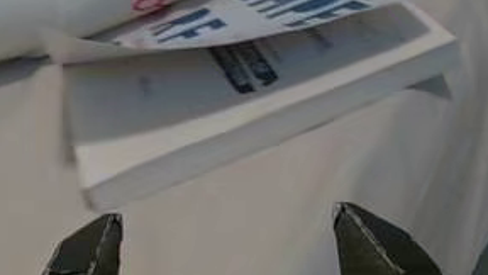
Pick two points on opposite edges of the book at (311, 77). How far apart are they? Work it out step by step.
Real size ≈ 20.6 cm
Endpoints: (69, 126), (456, 48)
Size in the image = sqrt((456 - 69)^2 + (126 - 48)^2) = 395 px
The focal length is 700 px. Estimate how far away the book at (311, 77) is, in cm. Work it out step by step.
Distance = focal length * real size / size in the image = 700 * 20.6 / 395 = 36.5 cm
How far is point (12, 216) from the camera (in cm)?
35.0
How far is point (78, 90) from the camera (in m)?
0.402
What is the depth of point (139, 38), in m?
0.437
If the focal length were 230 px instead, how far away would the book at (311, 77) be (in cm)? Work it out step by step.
Distance = focal length * real size / size in the image = 230 * 20.6 / 395 = 12.0 cm
